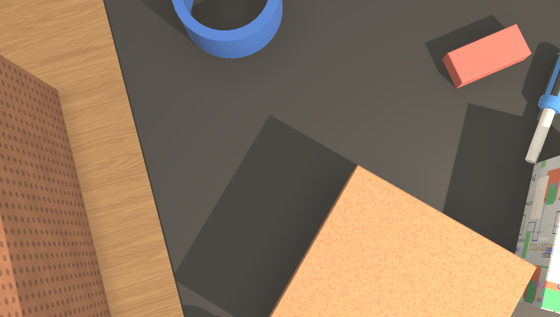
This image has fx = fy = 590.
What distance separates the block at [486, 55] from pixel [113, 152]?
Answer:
~40.3 in
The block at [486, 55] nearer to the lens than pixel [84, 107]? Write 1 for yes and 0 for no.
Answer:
1
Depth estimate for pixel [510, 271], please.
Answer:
It's about 17.0 in away.
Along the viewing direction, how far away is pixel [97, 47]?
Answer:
Roughly 55.2 in.
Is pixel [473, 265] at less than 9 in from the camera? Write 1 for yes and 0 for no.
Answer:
0
